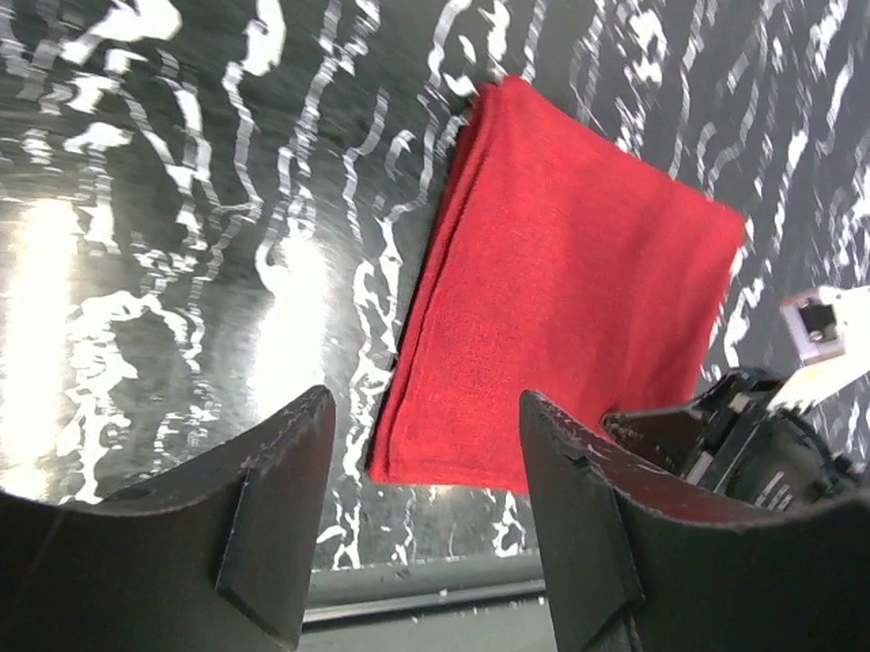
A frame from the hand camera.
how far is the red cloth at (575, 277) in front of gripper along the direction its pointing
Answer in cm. 17.8 cm
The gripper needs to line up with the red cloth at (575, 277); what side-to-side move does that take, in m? Right by 0.094 m
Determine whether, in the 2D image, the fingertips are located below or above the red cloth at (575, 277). Below
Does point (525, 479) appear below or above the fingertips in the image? Below
